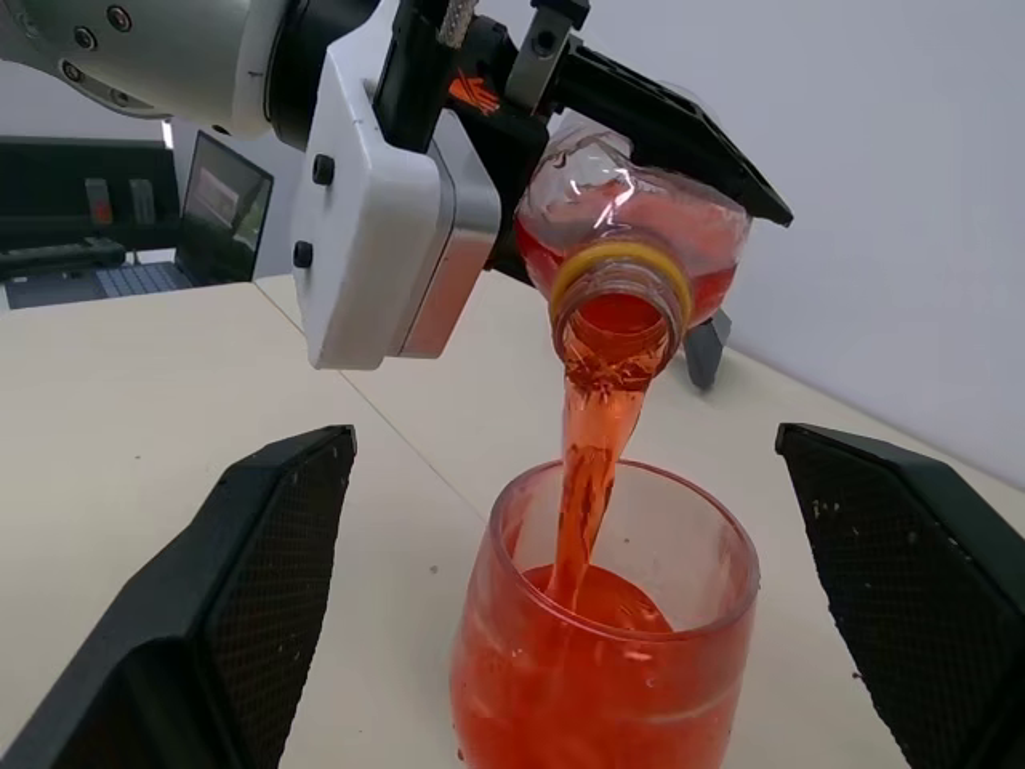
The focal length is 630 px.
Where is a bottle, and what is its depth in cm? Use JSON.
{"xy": [631, 247], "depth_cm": 14.7}
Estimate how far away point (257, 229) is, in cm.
85.3
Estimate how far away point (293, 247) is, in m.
0.132
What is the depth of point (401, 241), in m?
0.105
